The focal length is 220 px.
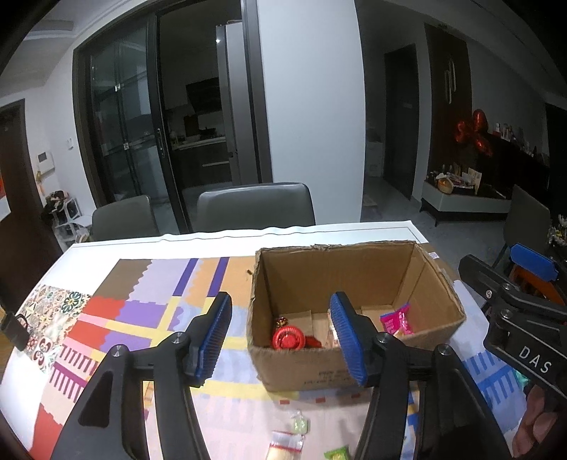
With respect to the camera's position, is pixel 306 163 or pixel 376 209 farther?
pixel 376 209

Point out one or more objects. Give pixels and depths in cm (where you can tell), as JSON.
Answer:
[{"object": "open cardboard box", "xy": [436, 283], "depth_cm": 22.4}, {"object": "pale green candy", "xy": [299, 425], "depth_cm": 20.5}, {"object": "clear packet", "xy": [286, 446]}, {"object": "patchwork coloured cloth", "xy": [141, 311], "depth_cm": 38.8}, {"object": "red round snack", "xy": [288, 337], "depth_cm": 19.0}, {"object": "pink packet", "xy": [396, 318], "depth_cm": 28.4}]

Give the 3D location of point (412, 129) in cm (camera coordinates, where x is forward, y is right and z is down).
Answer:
(212.5, 166.0, -140.4)

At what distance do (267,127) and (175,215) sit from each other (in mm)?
971

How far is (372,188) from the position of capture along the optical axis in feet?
9.39

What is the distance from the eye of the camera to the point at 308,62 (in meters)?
0.92

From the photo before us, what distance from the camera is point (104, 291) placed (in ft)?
1.44

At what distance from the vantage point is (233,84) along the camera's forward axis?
1142 mm

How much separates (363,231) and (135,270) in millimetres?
660

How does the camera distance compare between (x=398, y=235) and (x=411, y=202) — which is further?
(x=411, y=202)

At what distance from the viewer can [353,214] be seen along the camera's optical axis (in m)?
1.47

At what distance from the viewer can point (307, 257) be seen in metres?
0.29

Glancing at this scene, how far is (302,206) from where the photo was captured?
65.5 cm

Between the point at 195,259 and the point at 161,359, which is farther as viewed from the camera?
the point at 195,259

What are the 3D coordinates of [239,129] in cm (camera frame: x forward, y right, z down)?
(130.8, -27.8, -74.7)

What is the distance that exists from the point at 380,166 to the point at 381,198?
38.45 inches

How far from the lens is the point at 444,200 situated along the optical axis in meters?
1.71

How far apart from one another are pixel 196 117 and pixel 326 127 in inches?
113.62
